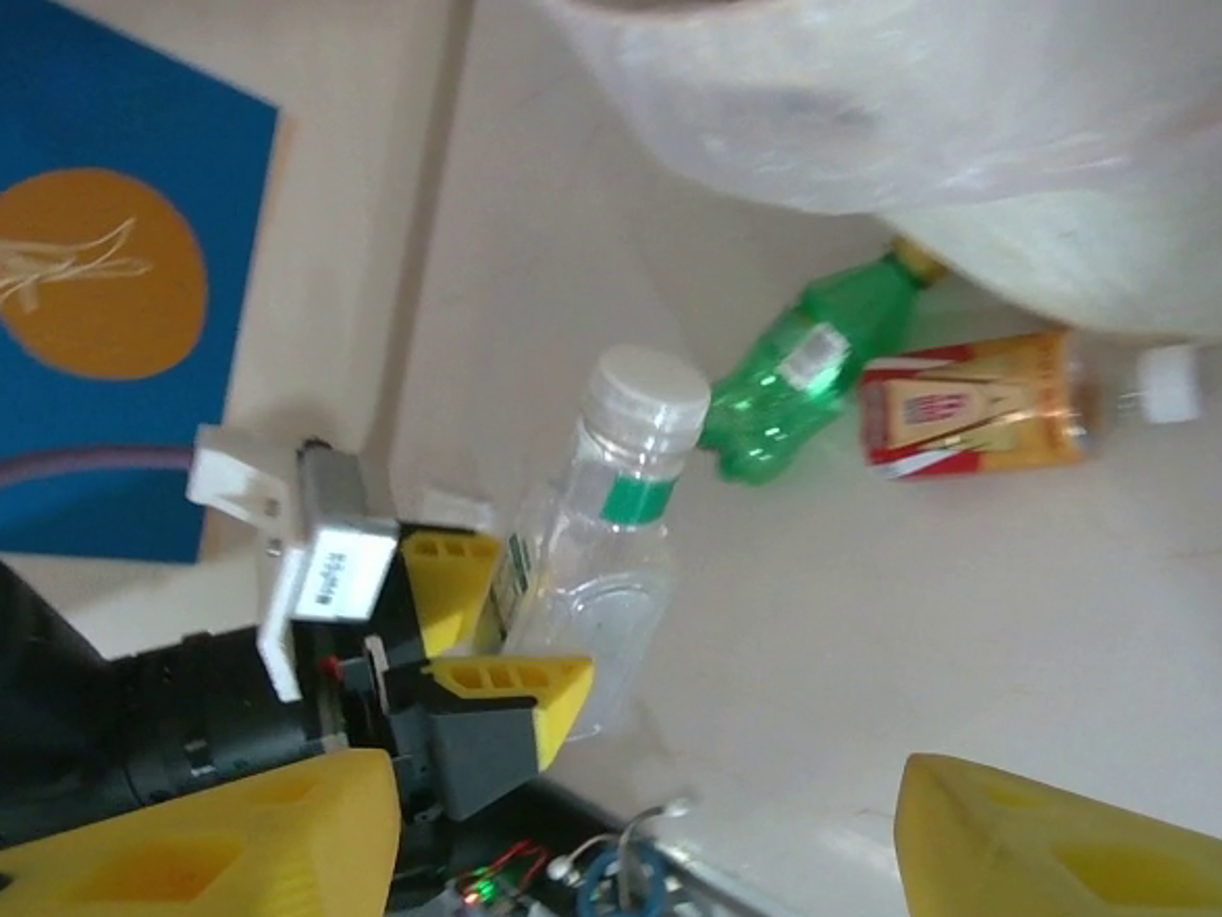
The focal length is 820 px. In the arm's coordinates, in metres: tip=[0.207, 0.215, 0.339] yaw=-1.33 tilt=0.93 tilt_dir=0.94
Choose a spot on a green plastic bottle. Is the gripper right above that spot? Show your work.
Green plastic bottle: pixel (790, 394)
Where the gripper would land: (1159, 696)
Offset right in the picture ≈ -0.137 m
Offset up in the picture ≈ 0.145 m
Picture right, in the arm's axes = (cos(yaw), sin(yaw)) = (cos(-1.33), sin(-1.33)) = (0.238, -0.971)
Picture up, in the arm's axes = (-sin(yaw), cos(yaw)) = (0.971, 0.238)
Move = offset right × picture right + offset up × picture up = -0.137 × (0.238, -0.971) + 0.145 × (0.971, 0.238) = (0.108, 0.168) m
Target = tip + move = (0.207, 0.215) + (0.108, 0.168) = (0.315, 0.383) m
Length of the move = √(0.108² + 0.168²) = 0.200 m
Lined up (within 0.02 m)? 0.200 ≥ 0.02, so no
